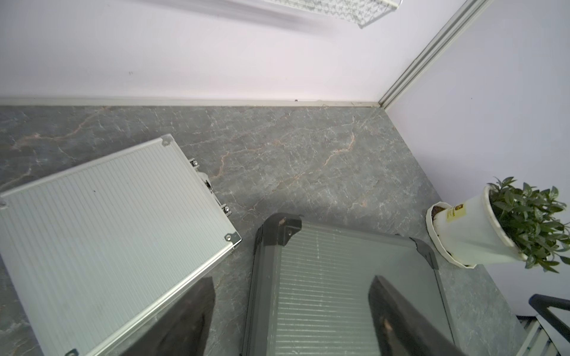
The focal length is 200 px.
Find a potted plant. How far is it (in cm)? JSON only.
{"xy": [503, 226], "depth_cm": 40.3}
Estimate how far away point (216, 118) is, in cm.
45.8
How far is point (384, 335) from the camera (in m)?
0.08
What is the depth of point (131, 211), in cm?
26.4
